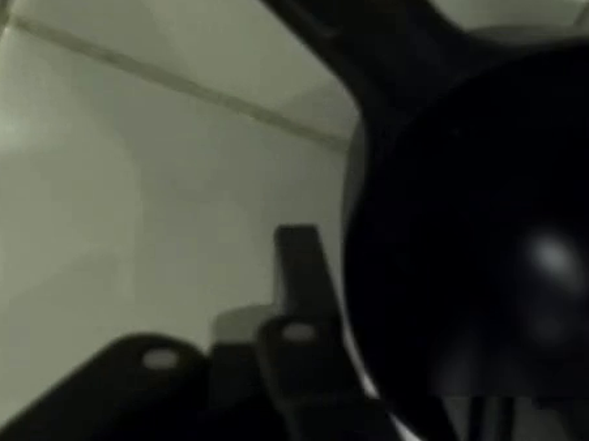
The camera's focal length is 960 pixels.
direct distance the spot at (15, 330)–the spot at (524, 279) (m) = 0.117
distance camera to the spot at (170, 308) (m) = 0.225
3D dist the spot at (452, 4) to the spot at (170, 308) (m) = 0.093
